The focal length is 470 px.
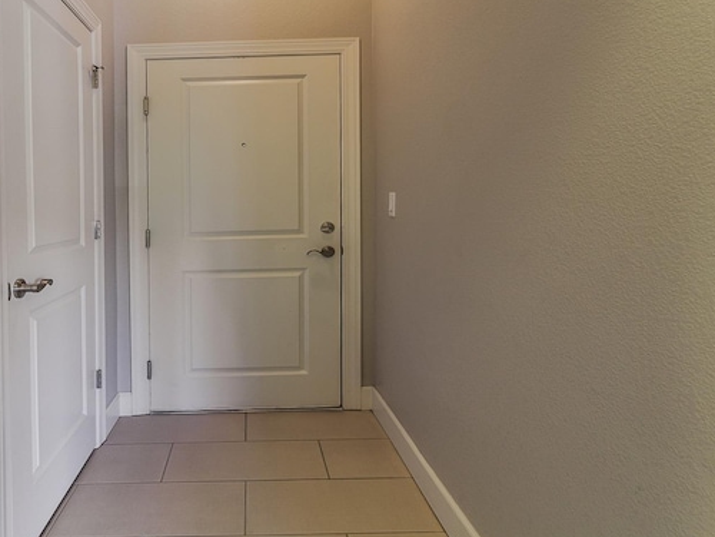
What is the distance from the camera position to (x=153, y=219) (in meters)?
2.41

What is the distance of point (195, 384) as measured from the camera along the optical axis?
2.50 m

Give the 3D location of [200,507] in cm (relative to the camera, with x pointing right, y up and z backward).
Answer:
(-58, -87, -169)

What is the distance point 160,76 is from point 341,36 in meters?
0.97

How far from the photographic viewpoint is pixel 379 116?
2424 millimetres

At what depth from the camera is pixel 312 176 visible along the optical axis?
248cm

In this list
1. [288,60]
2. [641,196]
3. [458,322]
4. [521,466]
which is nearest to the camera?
[641,196]

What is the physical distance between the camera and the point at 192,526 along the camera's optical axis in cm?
159

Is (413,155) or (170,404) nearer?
(413,155)

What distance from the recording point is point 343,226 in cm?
253

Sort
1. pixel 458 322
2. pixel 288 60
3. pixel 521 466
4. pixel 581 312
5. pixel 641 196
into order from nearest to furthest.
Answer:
1. pixel 641 196
2. pixel 581 312
3. pixel 521 466
4. pixel 458 322
5. pixel 288 60

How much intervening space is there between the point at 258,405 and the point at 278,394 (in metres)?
0.12

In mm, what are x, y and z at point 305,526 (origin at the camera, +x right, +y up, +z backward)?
(-184, -889, -1624)

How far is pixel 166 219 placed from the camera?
7.94 feet

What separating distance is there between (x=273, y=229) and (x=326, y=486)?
1.28 m

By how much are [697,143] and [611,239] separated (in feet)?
0.69

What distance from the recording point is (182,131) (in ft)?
7.85

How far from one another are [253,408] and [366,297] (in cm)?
87

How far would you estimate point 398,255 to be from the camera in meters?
2.15

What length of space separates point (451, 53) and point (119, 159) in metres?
1.76

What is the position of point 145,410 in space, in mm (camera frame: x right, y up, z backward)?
(-1146, -762, -2455)

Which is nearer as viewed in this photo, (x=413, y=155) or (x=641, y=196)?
(x=641, y=196)

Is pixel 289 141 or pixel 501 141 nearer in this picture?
pixel 501 141
